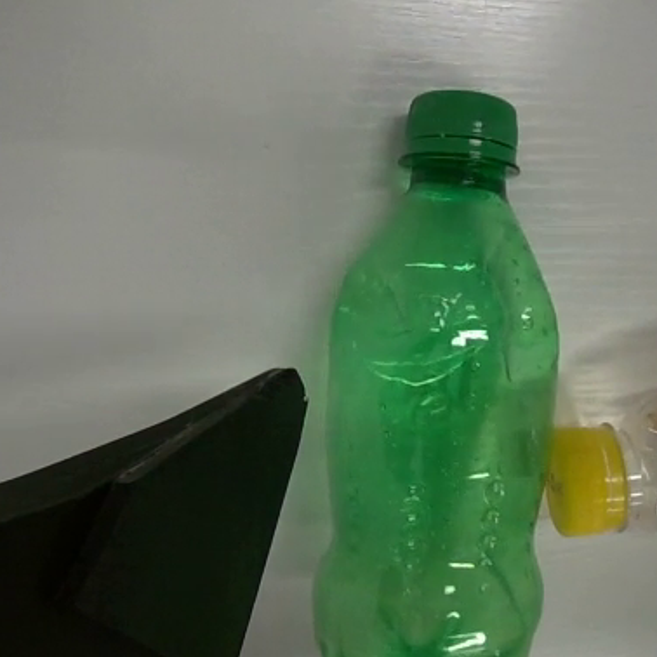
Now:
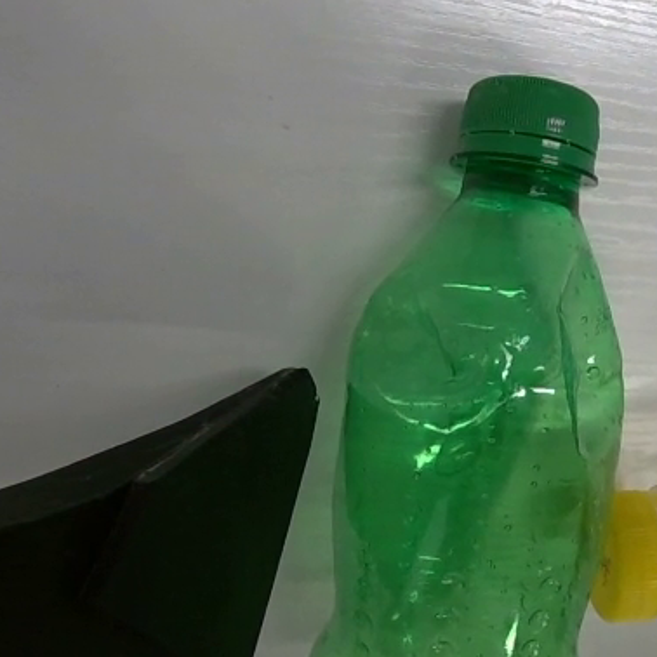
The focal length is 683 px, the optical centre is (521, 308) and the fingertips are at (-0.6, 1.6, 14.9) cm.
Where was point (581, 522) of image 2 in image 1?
[522, 443]
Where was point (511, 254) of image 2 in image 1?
[457, 235]
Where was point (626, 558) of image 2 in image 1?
[575, 482]
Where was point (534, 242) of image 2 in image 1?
[474, 224]
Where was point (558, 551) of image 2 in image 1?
[511, 473]
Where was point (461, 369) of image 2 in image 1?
[426, 334]
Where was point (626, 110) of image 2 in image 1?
[547, 109]
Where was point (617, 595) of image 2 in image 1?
[570, 513]
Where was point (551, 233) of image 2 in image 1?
[487, 215]
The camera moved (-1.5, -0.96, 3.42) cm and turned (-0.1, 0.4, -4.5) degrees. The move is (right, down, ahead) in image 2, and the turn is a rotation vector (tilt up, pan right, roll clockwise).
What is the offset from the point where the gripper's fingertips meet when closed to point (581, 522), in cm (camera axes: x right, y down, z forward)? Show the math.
In image 1: (522, 443)
Lens distortion: small
Without the rotation = (522, 443) rotated by (0.1, -0.4, 4.5) degrees = (507, 441)
Shift in y = 441 - 522 = -81 px
Pixels from centre = 441 - 308 = 133 px
Depth = (focal length · move down - pixels from centre · move ahead) / shift = (683 · (-0.96) - 133 · 3.42) / (-81) = (-655.68 - 454.86) / (-81) = -1110.54 / (-81) = 13.7 cm
Right of the camera = (x - centre x) · depth / focal length = (581 - 521) · 13.7 / 683 = 1.2 cm
Down from the camera = (y - centre y) · depth / focal length = (522 - 308) · 13.7 / 683 = 4.3 cm
Offset = (right, down, depth) - fingertips = (1.2, 4.3, 13.7) - (-0.6, 1.6, 14.9) = (1.8, 2.7, -1.2) cm
Between the fingers? maybe
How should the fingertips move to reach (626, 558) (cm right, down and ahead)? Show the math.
In image 1: (575, 482)
Lens distortion: small
Without the rotation = (575, 482) rotated by (0.1, -0.4, 4.5) degrees = (556, 484)
Shift in y = 484 - 558 = -74 px
Pixels from centre = 484 - 308 = 176 px
Depth = (focal length · move down - pixels from centre · move ahead) / shift = (683 · (-0.96) - 176 · 3.42) / (-74) = (-655.68 - 601.92) / (-74) = -1257.6 / (-74) = 17.0 cm
Right of the camera = (x - centre x) · depth / focal length = (626 - 521) · 17.0 / 683 = 2.6 cm
Down from the camera = (y - centre y) · depth / focal length = (558 - 308) · 17.0 / 683 = 6.2 cm
Offset = (right, down, depth) - fingertips = (2.6, 6.2, 17.0) - (-0.6, 1.6, 14.9) = (3.2, 4.6, 2.1) cm
Between the fingers? no
